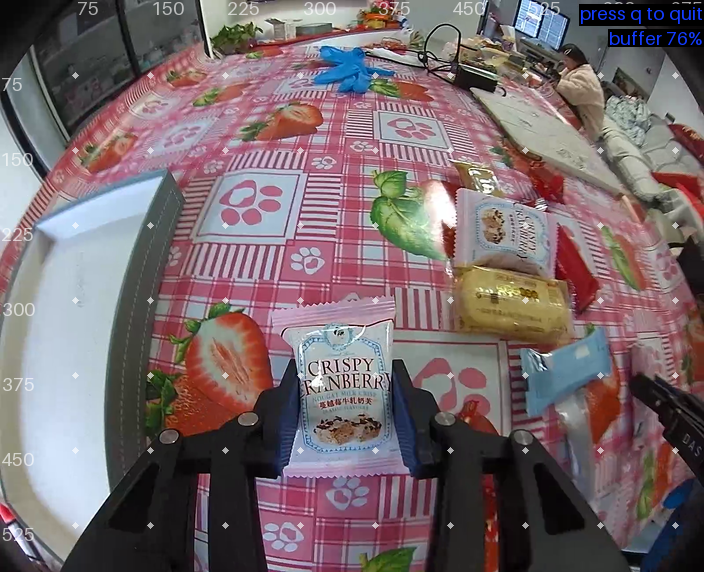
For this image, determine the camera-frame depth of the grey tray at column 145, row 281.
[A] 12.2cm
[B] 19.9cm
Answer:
A
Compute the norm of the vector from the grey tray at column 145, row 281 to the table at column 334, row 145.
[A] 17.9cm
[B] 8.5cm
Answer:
A
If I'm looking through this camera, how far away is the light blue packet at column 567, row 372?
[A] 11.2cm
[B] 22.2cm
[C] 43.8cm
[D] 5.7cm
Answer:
A
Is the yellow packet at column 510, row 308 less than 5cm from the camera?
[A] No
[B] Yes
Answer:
A
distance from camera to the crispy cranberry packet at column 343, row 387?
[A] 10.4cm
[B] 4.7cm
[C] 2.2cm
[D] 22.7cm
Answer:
A
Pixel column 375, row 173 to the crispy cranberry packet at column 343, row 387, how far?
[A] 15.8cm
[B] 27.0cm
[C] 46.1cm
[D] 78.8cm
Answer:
A
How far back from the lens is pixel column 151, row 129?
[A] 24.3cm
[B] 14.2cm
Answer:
A
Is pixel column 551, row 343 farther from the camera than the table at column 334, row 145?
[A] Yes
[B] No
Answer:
B
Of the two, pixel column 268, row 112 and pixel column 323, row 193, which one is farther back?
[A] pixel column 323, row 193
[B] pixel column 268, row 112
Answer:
B
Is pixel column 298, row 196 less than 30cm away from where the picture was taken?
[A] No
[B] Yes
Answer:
B
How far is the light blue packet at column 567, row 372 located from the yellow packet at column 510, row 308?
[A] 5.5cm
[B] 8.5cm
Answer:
A
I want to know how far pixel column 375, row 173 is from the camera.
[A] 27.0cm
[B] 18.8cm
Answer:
B
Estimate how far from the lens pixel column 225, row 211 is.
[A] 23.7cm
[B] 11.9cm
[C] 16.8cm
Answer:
C
